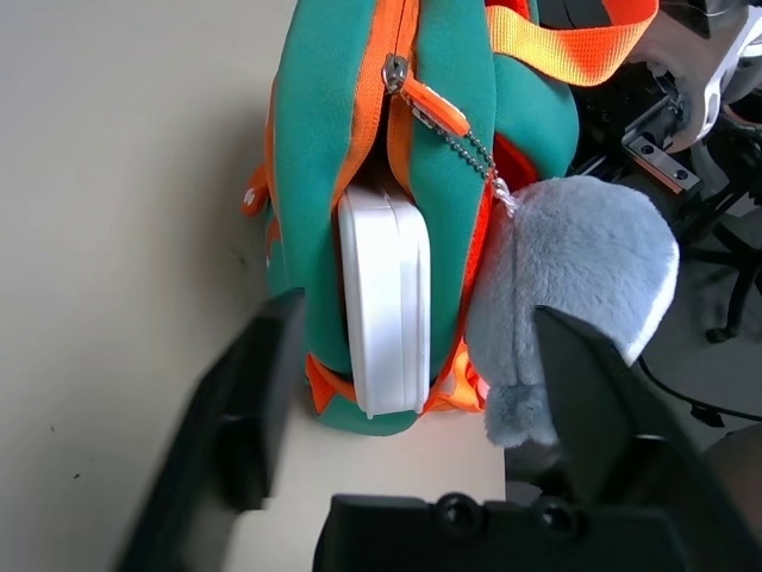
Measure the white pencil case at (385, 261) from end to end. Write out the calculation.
True span ≈ 10.0 cm
Endpoints: (378, 164), (397, 412)
Apparent span = sqrt((397 - 378)^2 + (412 - 164)^2) = 249 px
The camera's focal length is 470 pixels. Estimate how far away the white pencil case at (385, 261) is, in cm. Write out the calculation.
Distance = focal length * true span / apparent span = 470 * 10.0 / 249 = 18.9 cm
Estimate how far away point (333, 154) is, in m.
0.157
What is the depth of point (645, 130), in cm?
23.2
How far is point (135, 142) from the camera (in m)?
0.374
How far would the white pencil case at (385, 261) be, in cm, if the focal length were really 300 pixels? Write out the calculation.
Distance = focal length * true span / apparent span = 300 * 10.0 / 249 = 12.0 cm
